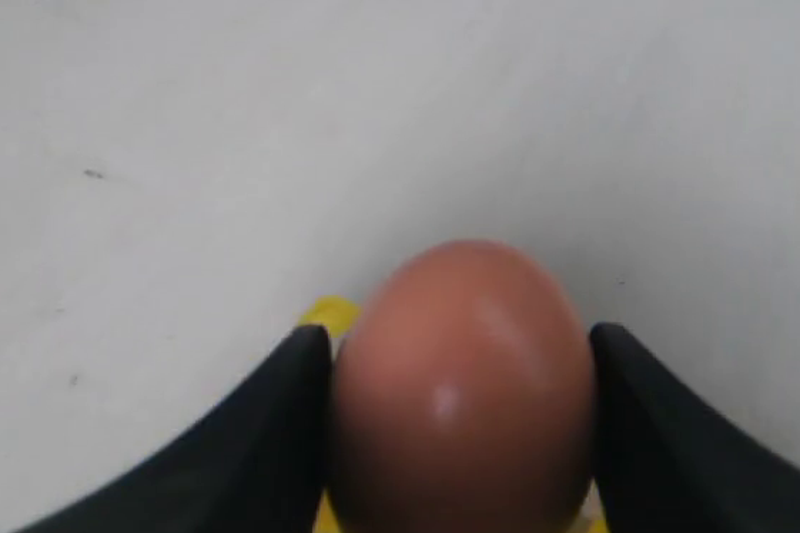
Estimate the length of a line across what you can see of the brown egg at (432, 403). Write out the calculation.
True size: about 3.9 cm
Edge pixels: (332, 403), (593, 403)
Size in pixels = 593 - 332 = 261 px
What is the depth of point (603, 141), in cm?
30.9
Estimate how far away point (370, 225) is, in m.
0.263
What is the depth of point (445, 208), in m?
0.272
